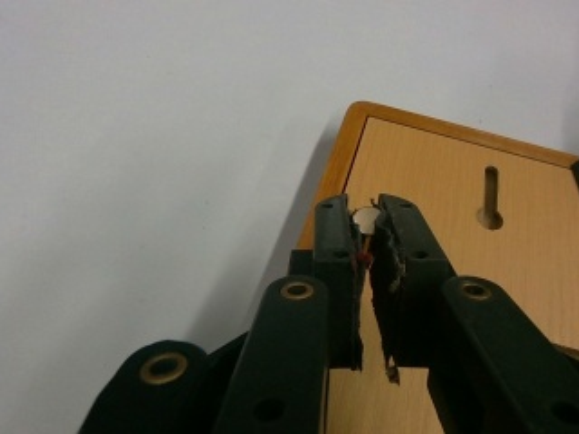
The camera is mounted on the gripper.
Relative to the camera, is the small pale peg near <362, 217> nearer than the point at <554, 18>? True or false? True.
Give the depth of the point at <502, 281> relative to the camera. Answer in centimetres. 11.9 centimetres.
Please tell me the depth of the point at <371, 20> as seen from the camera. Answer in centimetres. 23.1 centimetres.
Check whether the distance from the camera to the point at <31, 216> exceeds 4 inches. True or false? True.
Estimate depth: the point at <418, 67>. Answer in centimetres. 21.5 centimetres.
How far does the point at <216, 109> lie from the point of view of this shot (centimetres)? 18.1 centimetres.
